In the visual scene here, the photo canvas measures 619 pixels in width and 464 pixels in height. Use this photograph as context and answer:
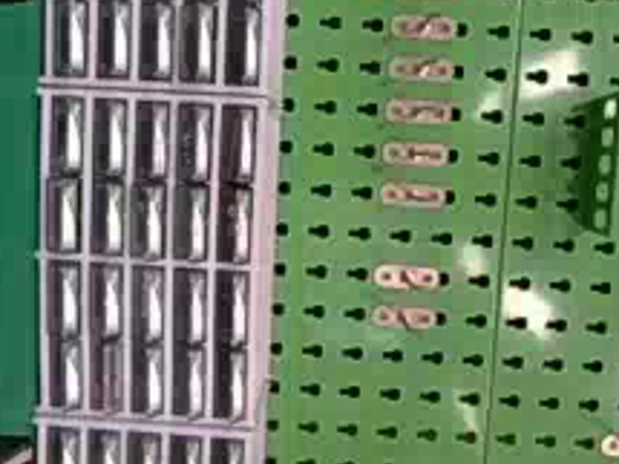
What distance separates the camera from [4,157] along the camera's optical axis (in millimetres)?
558

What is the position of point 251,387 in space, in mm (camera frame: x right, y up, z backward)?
(-57, -156, -629)

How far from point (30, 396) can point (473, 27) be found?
0.631 metres

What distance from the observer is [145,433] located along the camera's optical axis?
0.641 metres

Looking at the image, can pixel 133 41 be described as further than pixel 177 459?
No

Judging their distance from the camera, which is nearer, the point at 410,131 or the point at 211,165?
the point at 211,165

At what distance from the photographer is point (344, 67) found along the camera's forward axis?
0.737 metres

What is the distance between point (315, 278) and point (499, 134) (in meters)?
0.282

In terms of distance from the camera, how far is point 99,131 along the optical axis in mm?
606

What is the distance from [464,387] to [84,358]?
0.445 m

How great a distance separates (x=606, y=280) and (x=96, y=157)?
1.964ft

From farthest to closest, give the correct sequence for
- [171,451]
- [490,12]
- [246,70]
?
[490,12] → [171,451] → [246,70]

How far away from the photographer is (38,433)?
640 millimetres

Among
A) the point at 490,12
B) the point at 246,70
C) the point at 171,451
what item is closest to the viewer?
the point at 246,70

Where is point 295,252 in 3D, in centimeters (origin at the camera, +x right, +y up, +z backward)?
(-1.7, -2.4, -76.3)

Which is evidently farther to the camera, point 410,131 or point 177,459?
point 410,131

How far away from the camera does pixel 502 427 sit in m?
0.772

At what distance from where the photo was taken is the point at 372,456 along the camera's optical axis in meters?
0.787

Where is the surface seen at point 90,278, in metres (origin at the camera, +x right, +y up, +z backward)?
(-0.216, -0.045, -0.622)

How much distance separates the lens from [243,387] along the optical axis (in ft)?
2.045

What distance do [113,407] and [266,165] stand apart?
0.994ft

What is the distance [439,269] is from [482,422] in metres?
0.201

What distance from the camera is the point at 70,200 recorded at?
609 mm
